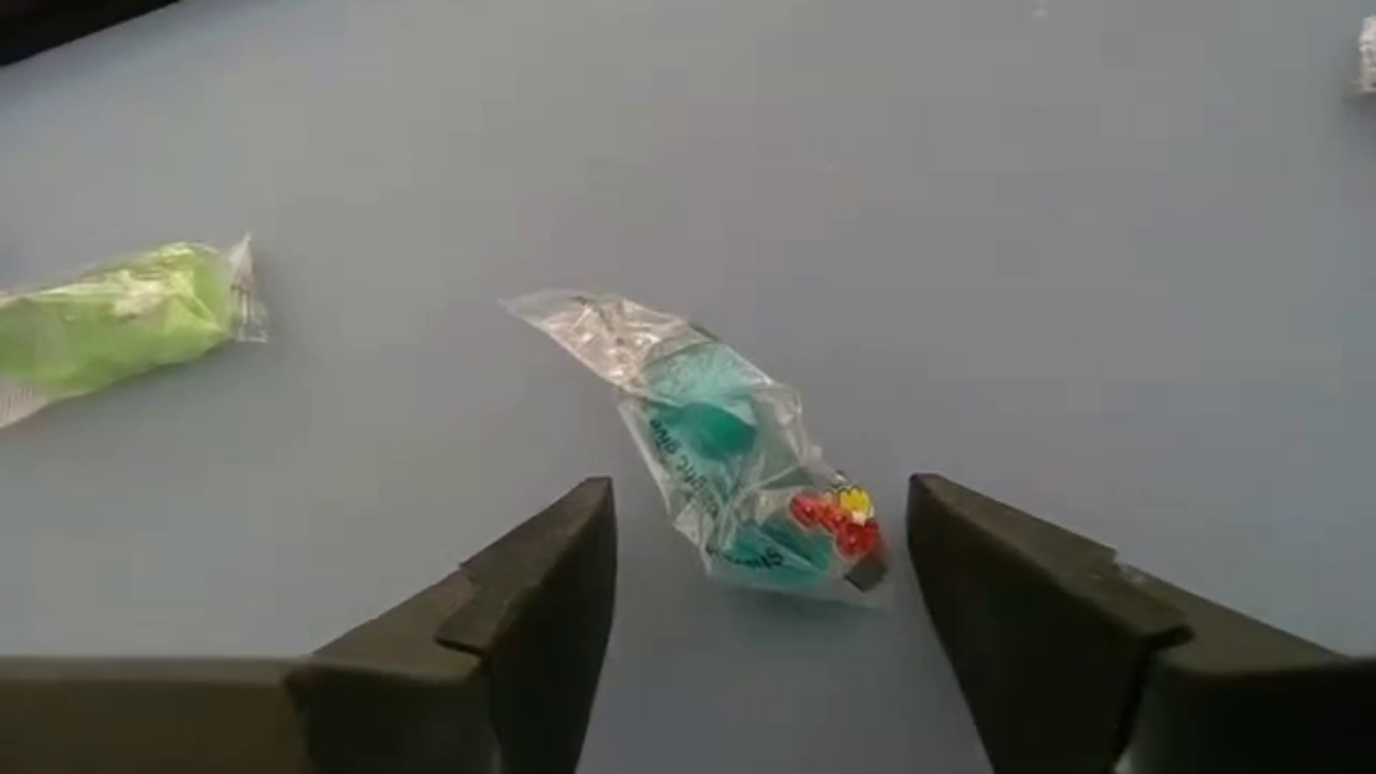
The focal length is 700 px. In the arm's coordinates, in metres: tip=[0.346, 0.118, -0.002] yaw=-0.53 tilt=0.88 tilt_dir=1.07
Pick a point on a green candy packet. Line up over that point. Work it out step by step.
Green candy packet: pixel (155, 308)
Where the gripper would land: (758, 515)
Offset right in the image ≈ -0.120 m
Offset up in the image ≈ 0.048 m
Image right, in the arm's axes = (cos(yaw), sin(yaw)) = (cos(-0.53), sin(-0.53)) = (0.863, -0.506)
Image up, in the arm's axes = (-sin(yaw), cos(yaw)) = (0.506, 0.863)
Move = offset right × image right + offset up × image up = -0.120 × (0.863, -0.506) + 0.048 × (0.506, 0.863) = (-0.079, 0.102) m
Target = tip + move = (0.346, 0.118) + (-0.079, 0.102) = (0.267, 0.220) m
Distance to move = √((-0.079)² + 0.102²) = 0.129 m
Lined up to begin with (within 0.02 m)? 0.129 ≥ 0.02, so no
